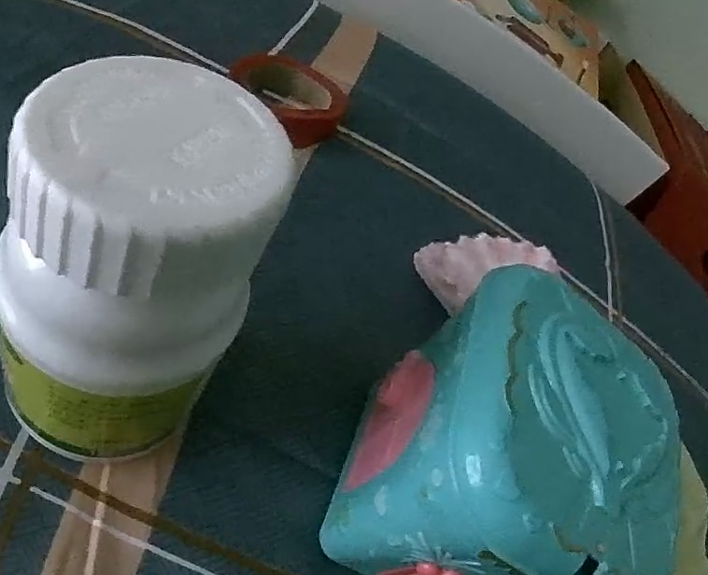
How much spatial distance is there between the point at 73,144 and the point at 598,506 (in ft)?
0.413

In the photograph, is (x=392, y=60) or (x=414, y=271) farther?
(x=392, y=60)

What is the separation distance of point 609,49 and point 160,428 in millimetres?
753

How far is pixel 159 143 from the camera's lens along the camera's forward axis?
8.9 cm

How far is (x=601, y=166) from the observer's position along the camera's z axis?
461 mm

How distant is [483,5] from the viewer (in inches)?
18.61

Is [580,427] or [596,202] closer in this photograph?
[580,427]

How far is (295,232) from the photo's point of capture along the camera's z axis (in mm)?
228

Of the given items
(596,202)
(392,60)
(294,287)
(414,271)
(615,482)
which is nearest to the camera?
(615,482)

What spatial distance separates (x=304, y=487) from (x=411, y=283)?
10.5 cm

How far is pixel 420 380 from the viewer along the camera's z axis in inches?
6.07

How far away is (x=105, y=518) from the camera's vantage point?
0.137 m

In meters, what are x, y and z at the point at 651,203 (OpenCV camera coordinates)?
(0.298, -0.099, 0.522)

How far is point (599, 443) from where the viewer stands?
12.0 centimetres

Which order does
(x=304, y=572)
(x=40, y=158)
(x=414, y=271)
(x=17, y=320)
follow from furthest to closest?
1. (x=414, y=271)
2. (x=304, y=572)
3. (x=17, y=320)
4. (x=40, y=158)

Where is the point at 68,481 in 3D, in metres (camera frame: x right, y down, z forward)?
(-0.079, 0.051, 0.138)

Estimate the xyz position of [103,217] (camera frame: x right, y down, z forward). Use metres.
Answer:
(-0.035, -0.011, 0.077)

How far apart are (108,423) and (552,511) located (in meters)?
0.100

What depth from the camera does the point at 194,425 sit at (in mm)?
165

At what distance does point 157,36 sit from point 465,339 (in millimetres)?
225

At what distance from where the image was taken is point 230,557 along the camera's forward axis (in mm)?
147

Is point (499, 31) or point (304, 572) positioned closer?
point (304, 572)

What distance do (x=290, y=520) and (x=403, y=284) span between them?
0.113 meters
